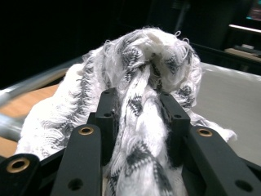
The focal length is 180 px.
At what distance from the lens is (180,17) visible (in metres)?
1.872

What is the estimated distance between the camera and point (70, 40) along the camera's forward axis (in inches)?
49.04

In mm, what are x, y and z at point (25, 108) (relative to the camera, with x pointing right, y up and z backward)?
(-250, -26, -406)

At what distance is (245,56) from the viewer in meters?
1.138

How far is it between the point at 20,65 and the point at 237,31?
1.594 meters

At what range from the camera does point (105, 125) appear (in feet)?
0.249

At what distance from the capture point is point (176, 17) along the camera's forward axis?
6.163 ft

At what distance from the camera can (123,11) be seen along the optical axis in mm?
1405

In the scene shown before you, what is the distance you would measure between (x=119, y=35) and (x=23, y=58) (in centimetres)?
77.8

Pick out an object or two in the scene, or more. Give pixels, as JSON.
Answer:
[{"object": "open silver sheet", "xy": [249, 106]}]

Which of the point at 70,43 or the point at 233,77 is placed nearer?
the point at 233,77

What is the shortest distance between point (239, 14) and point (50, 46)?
137.1 cm

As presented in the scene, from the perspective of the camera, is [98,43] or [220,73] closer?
[220,73]

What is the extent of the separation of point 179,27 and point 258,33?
2.473 feet

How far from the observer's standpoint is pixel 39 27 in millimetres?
1019

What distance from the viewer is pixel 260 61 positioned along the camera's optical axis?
106.4 centimetres

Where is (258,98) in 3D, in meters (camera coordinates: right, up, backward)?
(0.201, -0.001, -0.290)

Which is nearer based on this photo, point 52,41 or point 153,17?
point 52,41
